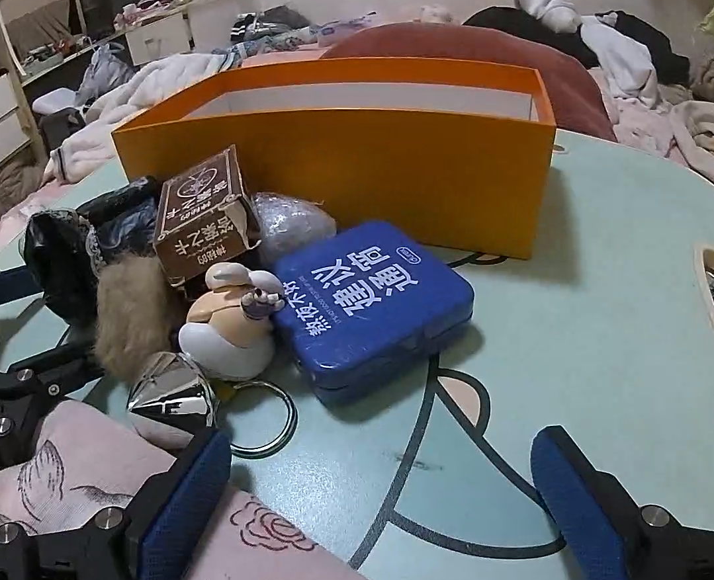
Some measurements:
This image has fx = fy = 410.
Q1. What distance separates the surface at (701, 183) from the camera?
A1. 24.0 centimeters

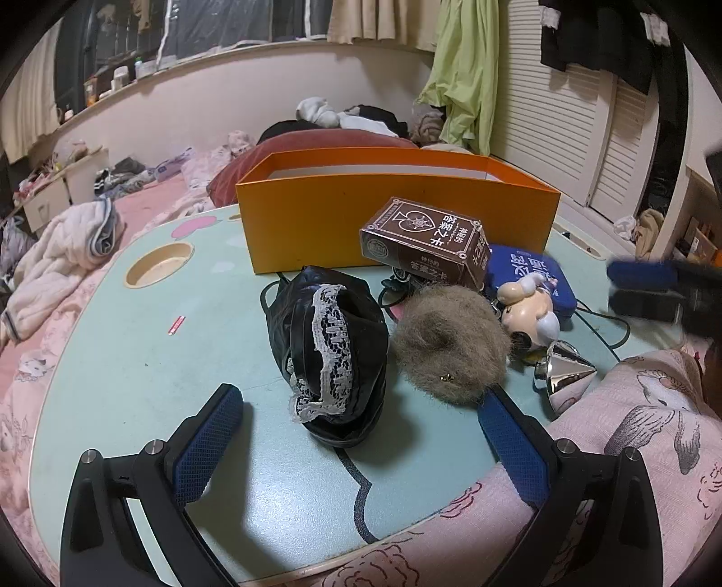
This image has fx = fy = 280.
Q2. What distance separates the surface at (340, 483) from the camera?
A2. 8.8 centimeters

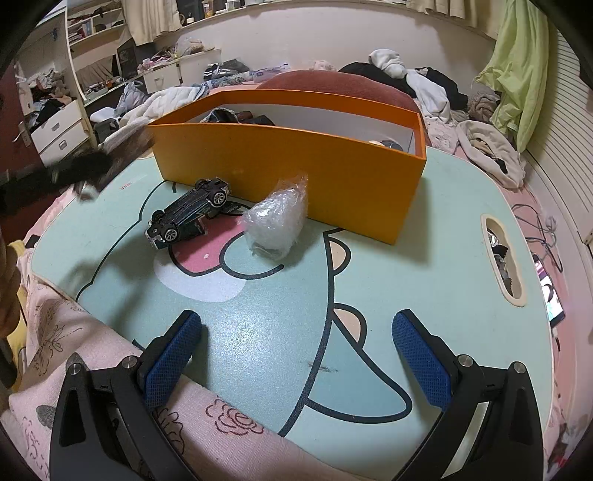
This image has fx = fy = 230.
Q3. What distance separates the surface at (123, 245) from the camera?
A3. 15.4 centimeters

